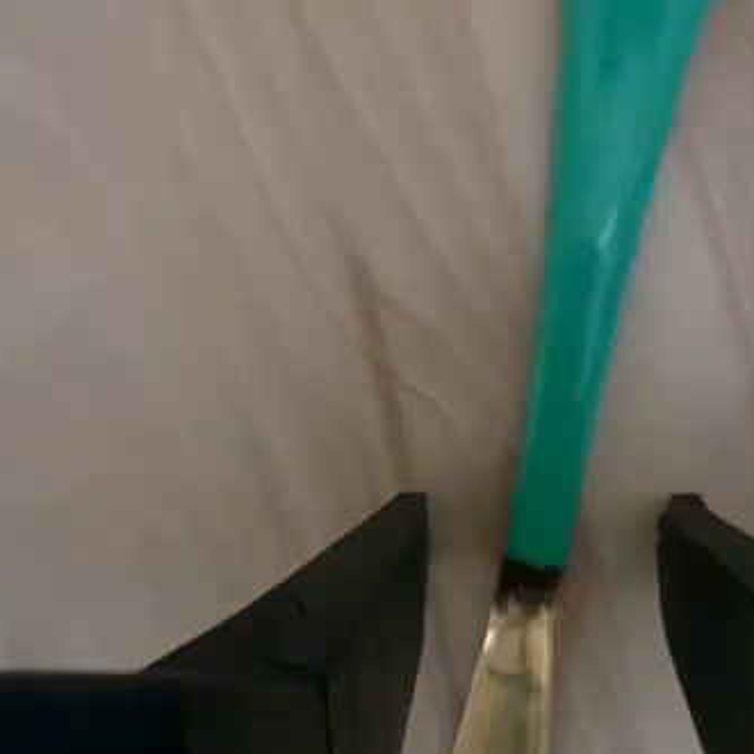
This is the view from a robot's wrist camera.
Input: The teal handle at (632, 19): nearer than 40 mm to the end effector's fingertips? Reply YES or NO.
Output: NO
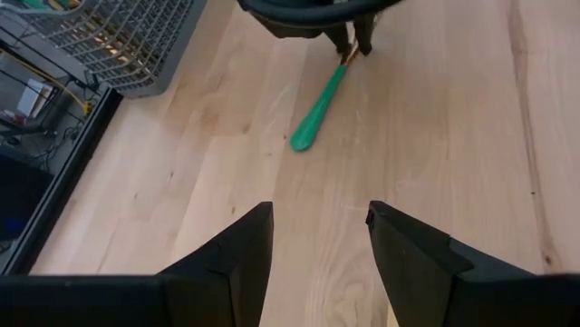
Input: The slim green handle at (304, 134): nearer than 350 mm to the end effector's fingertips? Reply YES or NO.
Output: YES
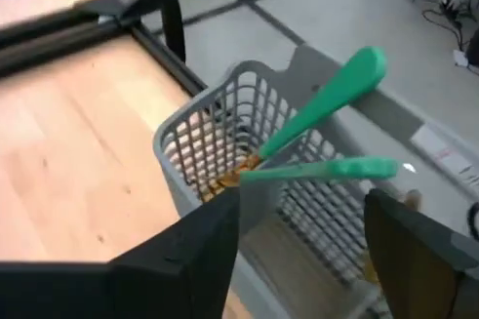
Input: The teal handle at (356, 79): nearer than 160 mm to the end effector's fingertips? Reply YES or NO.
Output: YES
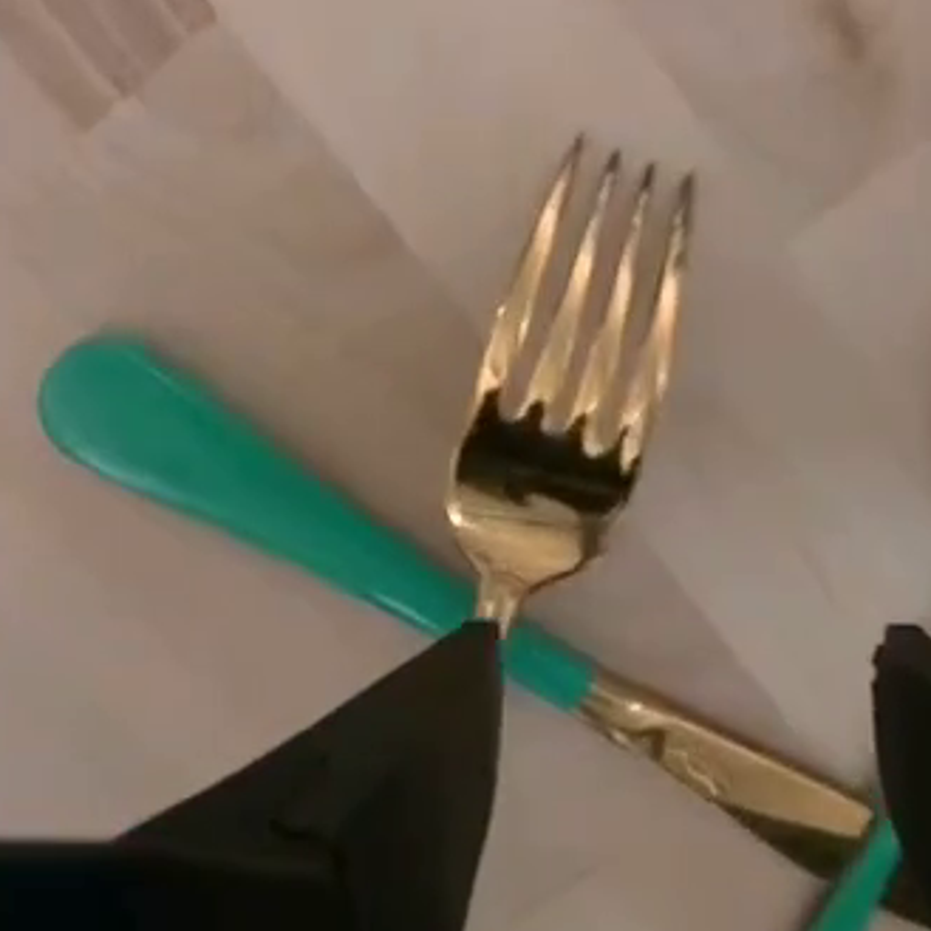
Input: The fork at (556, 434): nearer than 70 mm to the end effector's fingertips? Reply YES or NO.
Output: YES
